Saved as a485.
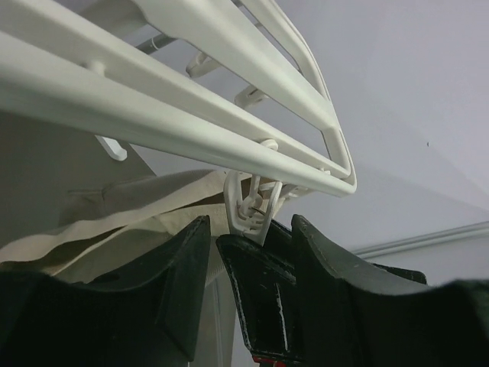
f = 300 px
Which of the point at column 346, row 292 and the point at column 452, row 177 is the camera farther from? Probably the point at column 452, row 177.
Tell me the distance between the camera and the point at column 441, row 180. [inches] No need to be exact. It's 32 inches away.
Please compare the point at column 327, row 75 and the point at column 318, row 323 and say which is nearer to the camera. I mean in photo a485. The point at column 318, row 323 sits closer.
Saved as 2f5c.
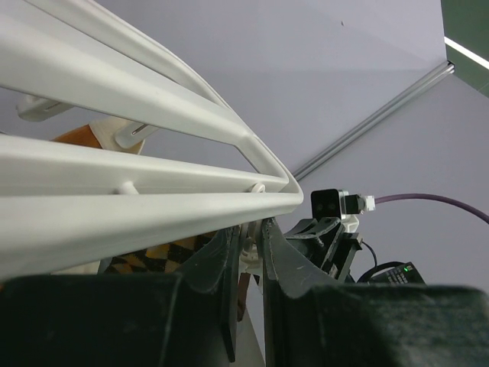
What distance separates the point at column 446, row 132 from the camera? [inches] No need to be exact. 34 inches from the camera.
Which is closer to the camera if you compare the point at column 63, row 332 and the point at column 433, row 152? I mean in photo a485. I'd say the point at column 63, row 332.
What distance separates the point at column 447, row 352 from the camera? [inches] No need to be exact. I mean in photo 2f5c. It's about 1 inch away.
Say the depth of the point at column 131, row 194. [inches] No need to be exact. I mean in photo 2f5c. The depth is 3 inches.
